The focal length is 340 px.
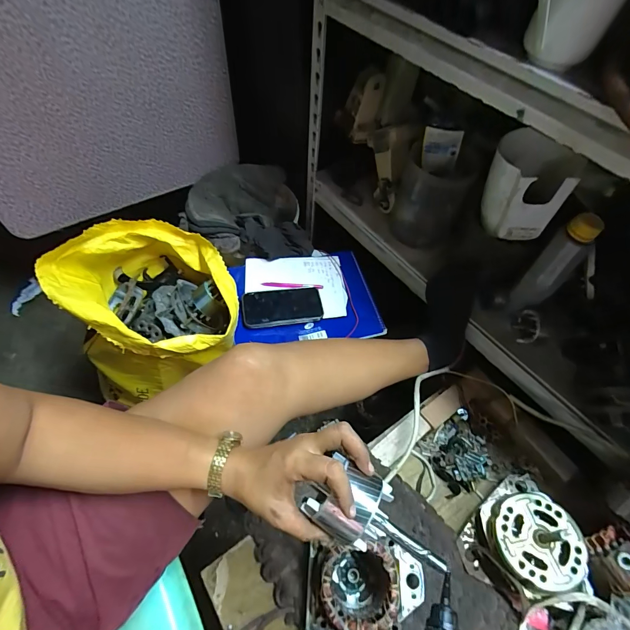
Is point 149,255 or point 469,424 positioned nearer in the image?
point 469,424

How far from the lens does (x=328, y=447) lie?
1.028ft

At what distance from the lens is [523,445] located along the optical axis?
0.621 m

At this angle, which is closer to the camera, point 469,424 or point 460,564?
point 460,564

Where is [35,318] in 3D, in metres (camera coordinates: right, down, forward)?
(-0.862, 0.010, 1.062)

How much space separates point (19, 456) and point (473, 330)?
0.673m

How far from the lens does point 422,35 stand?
1.458 ft

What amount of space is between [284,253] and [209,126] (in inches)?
14.76

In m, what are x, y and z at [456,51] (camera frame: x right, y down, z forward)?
(0.175, -0.326, 0.428)

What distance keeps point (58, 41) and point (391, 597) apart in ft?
3.159

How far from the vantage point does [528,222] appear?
56.4 centimetres

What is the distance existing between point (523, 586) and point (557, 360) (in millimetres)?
386

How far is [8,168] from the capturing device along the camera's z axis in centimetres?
67.4

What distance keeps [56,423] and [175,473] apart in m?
0.120

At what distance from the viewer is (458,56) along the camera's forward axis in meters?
0.429

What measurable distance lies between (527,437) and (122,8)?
1.013 meters

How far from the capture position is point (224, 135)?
88.1 centimetres

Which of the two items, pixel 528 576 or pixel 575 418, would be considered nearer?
pixel 528 576

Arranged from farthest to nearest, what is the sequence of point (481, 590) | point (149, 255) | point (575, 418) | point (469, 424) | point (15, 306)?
point (15, 306) > point (149, 255) > point (469, 424) > point (575, 418) > point (481, 590)

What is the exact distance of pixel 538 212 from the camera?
542mm

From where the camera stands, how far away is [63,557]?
337 mm

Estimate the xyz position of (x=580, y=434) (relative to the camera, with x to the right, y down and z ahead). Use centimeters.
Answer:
(42.9, 19.3, 55.7)

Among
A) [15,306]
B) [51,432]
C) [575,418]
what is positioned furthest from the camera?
[15,306]
